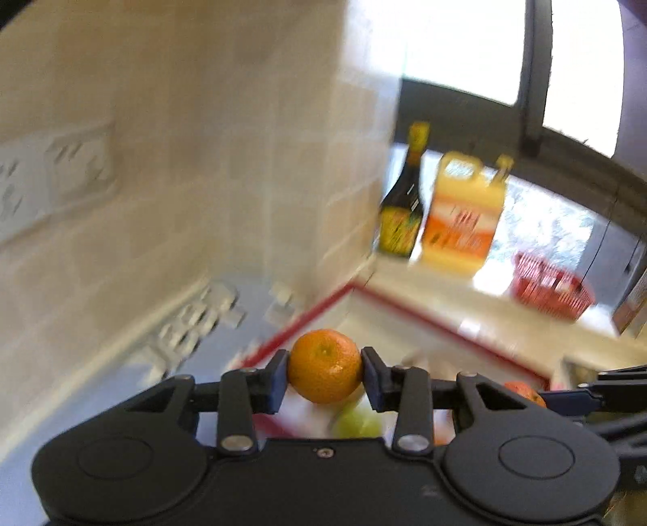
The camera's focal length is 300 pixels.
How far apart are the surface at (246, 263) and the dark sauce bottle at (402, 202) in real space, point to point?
30.9 cm
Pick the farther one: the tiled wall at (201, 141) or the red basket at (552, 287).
The red basket
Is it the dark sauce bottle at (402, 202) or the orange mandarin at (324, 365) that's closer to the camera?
The orange mandarin
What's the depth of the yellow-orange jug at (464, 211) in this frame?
50.6 cm
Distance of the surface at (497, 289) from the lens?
57.2 cm
